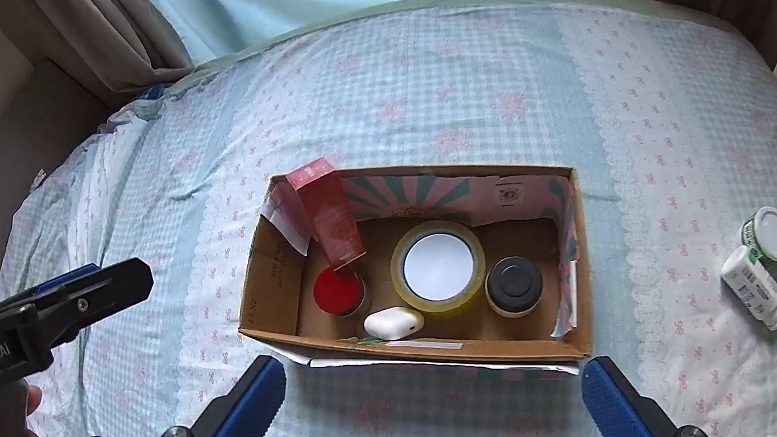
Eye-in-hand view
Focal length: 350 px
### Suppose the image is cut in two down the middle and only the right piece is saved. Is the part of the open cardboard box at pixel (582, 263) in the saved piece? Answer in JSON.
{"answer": "yes"}

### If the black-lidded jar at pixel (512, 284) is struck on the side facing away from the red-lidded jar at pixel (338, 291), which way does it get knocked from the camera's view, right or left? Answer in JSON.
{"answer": "left"}

